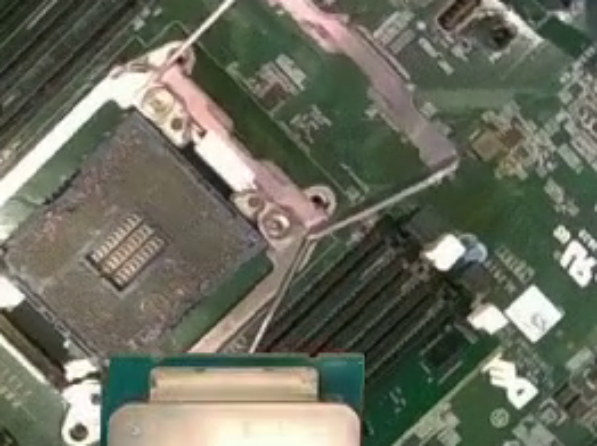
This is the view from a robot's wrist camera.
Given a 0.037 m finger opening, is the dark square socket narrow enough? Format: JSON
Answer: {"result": false}
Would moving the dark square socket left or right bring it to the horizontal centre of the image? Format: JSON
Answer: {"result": "right"}
